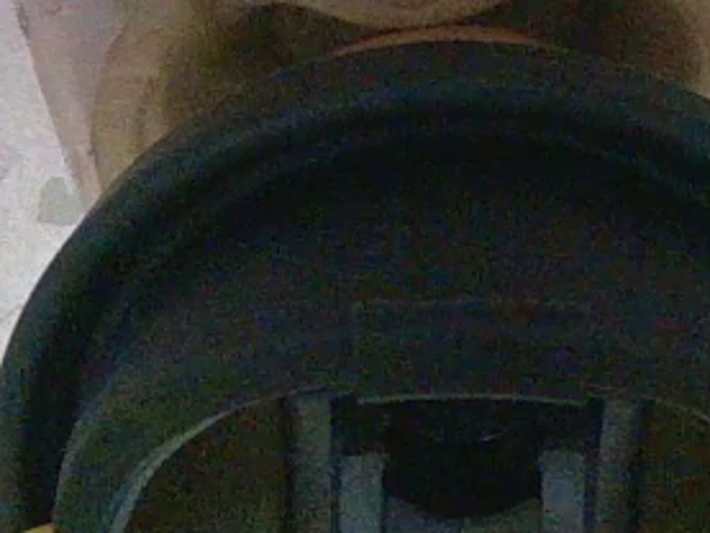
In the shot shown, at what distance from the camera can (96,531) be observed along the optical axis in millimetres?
77

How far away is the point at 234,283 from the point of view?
0.075 m

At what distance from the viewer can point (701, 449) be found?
73 mm

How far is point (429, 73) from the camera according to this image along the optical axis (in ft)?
0.251

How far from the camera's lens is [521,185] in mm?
77

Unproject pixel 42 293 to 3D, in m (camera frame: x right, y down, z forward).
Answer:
(-0.026, 0.002, 0.085)

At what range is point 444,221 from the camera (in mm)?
74

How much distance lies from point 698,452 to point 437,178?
0.093ft

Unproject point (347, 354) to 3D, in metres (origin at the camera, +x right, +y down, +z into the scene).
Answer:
(0.000, 0.006, 0.068)

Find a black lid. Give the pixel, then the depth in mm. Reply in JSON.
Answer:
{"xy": [460, 365], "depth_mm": 66}

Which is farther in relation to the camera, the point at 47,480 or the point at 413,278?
the point at 47,480

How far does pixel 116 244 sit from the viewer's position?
0.270ft

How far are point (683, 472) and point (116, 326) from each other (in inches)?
1.81

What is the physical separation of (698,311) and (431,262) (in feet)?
0.064

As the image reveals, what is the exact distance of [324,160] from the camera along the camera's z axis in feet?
0.261
